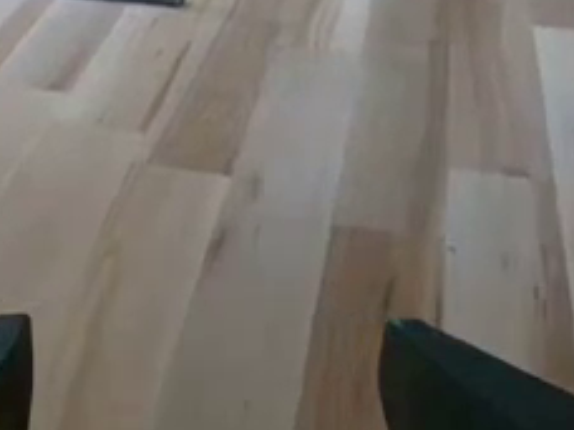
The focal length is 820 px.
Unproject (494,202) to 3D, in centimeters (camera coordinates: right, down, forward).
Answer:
(8.3, -0.5, 35.6)

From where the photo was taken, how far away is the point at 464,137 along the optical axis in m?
0.391

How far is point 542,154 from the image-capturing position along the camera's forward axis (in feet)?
1.265

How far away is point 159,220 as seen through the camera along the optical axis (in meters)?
0.327

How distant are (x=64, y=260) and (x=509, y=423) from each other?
247mm

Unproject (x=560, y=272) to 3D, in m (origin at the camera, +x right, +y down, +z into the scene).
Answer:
(0.100, 0.022, 0.327)

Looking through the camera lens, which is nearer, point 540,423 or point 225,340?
point 540,423

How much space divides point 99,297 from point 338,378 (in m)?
0.089

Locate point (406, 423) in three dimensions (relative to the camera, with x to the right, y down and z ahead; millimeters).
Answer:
(14, 25, 102)

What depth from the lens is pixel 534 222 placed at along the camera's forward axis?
0.348 meters

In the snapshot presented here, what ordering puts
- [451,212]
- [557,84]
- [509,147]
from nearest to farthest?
[451,212] → [509,147] → [557,84]

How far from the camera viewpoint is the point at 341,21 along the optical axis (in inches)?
18.43

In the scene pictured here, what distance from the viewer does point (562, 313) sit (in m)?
0.311

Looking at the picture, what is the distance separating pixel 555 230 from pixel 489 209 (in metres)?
0.026

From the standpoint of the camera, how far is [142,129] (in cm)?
37.4

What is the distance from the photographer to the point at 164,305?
11.54 inches

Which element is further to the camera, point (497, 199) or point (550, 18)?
point (550, 18)

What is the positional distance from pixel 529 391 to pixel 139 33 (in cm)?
38.9

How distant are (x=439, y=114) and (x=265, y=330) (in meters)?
0.164

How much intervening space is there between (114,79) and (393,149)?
0.465 ft

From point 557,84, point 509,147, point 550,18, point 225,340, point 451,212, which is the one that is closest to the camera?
point 225,340

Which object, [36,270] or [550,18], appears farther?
[550,18]

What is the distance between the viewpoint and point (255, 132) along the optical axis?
380 mm
